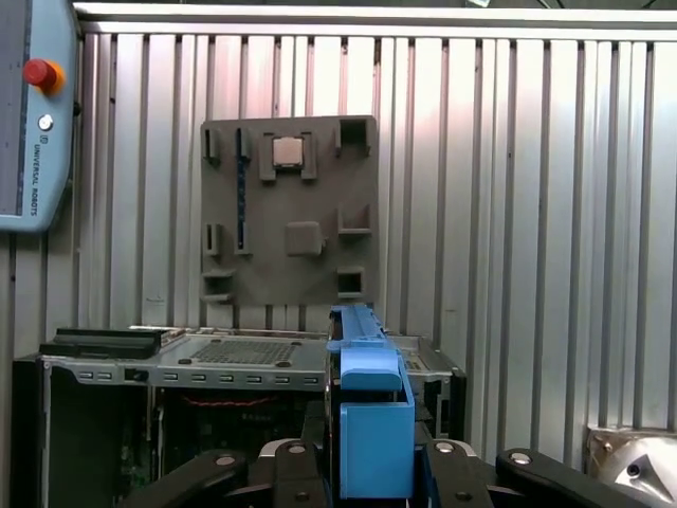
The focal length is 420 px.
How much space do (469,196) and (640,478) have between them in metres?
0.362

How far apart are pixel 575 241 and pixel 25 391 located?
0.570 metres

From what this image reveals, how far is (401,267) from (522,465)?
39.3 centimetres

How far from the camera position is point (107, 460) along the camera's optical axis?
45.6cm

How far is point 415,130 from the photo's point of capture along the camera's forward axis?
19.61 inches

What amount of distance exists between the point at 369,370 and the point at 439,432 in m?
0.240

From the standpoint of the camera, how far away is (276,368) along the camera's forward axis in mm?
331

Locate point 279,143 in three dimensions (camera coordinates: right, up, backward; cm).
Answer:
(-6.4, 13.2, -48.0)

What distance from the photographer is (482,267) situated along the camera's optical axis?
0.496 meters

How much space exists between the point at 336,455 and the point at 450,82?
1.577 ft

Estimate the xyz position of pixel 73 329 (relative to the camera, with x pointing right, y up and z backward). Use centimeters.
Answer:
(-23.2, -6.3, -36.8)

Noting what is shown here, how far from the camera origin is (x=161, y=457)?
1.364 ft

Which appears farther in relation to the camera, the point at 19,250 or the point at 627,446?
the point at 19,250

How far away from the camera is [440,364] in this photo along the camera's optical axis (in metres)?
0.365

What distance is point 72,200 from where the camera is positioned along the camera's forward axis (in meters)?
0.506

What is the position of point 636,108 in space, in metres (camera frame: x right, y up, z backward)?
(0.356, 0.178, -0.491)

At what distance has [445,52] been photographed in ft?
1.649

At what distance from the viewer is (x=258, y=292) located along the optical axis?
0.495 metres

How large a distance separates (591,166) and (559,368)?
0.242 m
